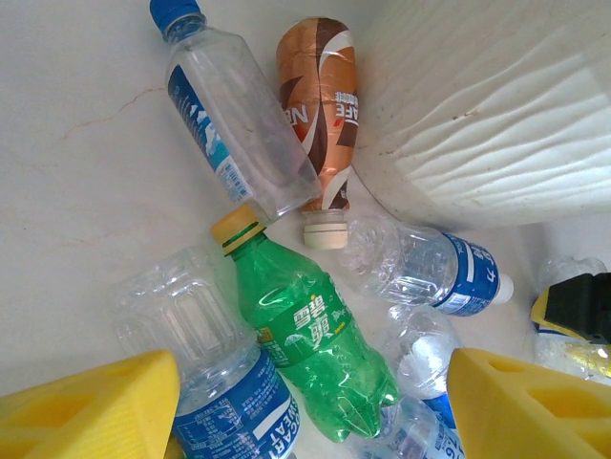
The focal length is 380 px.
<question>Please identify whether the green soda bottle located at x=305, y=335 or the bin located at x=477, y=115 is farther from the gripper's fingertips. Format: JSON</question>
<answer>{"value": "bin"}</answer>
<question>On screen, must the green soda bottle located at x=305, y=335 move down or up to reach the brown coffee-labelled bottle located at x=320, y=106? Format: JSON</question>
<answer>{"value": "up"}</answer>
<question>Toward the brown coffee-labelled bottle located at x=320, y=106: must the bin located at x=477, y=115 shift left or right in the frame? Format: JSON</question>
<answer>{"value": "left"}</answer>
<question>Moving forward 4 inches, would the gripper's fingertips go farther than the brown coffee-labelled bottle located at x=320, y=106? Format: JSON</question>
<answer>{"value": false}</answer>
